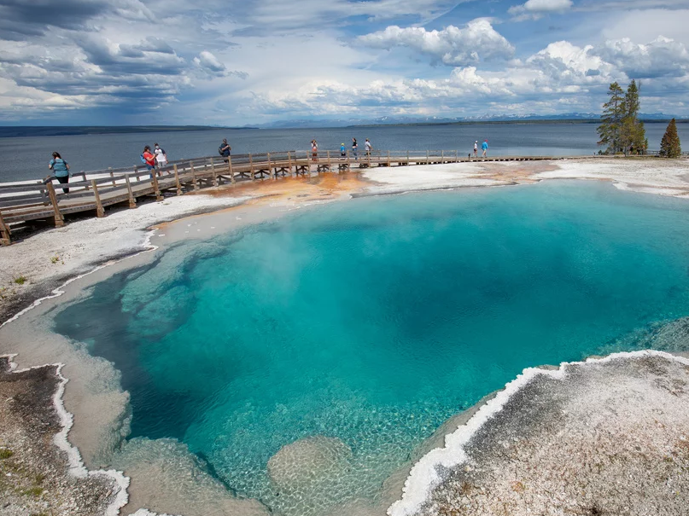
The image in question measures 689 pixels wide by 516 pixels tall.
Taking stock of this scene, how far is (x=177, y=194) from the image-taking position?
28695mm

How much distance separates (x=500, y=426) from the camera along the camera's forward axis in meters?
7.76

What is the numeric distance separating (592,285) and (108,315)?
16807 mm

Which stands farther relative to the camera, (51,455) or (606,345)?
(606,345)

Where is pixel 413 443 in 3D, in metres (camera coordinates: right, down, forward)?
(1.38, 3.68, 7.93)

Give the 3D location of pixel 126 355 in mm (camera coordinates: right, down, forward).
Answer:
(-5903, 2648, 11143)

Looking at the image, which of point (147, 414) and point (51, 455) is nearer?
point (51, 455)

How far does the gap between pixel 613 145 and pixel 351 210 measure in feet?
166

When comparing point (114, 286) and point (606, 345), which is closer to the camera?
point (606, 345)

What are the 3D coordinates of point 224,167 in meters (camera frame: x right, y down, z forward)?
(-9.63, -7.26, 32.90)

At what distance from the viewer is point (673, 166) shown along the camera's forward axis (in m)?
38.6

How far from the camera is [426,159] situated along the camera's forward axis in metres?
44.7

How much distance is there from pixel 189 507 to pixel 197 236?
595 inches

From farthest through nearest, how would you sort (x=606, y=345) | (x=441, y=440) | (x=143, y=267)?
(x=143, y=267)
(x=606, y=345)
(x=441, y=440)

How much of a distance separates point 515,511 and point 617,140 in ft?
212

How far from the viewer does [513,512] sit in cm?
593

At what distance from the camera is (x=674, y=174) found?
34413 mm

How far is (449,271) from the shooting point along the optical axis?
16539 mm

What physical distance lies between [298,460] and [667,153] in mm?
58403

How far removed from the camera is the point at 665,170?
36.8 m

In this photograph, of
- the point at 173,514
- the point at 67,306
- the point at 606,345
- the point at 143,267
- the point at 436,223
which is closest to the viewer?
the point at 173,514

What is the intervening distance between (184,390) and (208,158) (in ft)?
80.4

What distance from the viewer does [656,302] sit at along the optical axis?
513 inches
